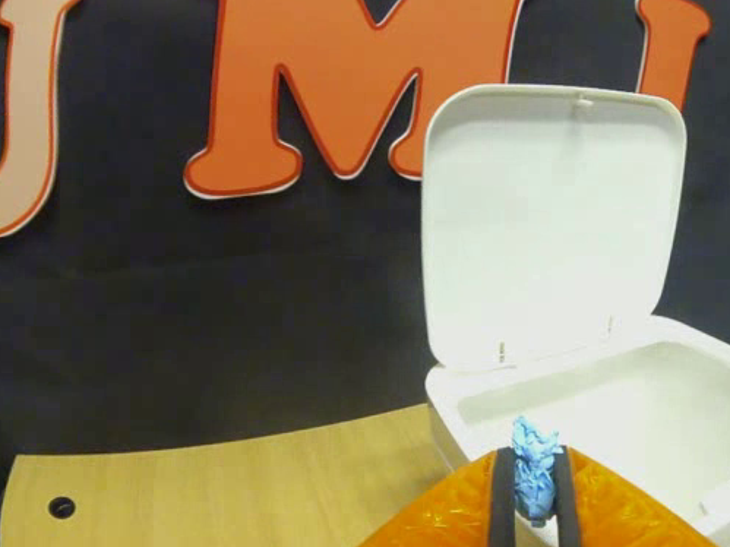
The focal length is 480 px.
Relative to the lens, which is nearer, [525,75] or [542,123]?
[542,123]

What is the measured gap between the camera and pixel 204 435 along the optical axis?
615 mm

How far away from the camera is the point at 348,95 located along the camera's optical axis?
45.3cm

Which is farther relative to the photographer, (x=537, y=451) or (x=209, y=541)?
(x=209, y=541)

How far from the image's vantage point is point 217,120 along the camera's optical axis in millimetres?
435

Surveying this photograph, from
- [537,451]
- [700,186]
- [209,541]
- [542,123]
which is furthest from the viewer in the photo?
[700,186]

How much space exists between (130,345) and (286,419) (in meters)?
0.243

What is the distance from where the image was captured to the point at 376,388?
64.8 centimetres

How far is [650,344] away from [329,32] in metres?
0.436

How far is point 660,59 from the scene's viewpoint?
509 millimetres

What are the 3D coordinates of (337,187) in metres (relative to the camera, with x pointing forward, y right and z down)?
(0.500, -0.033, -0.103)

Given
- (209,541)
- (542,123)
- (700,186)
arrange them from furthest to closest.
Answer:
(700,186) → (209,541) → (542,123)

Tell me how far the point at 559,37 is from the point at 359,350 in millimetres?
519

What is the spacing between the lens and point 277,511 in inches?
19.79

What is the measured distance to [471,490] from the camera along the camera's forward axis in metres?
0.112

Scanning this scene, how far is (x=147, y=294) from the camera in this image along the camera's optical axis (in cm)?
50.8

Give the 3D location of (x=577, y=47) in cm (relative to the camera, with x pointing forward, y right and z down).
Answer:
(48.1, 24.5, -32.8)

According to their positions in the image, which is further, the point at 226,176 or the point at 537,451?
the point at 226,176

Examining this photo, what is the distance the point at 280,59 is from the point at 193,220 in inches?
8.01

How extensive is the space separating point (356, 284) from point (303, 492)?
306mm

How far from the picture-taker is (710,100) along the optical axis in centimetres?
56.7

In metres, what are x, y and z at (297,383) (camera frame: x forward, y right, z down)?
(0.610, -0.097, 0.164)

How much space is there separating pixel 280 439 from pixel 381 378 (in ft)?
0.604
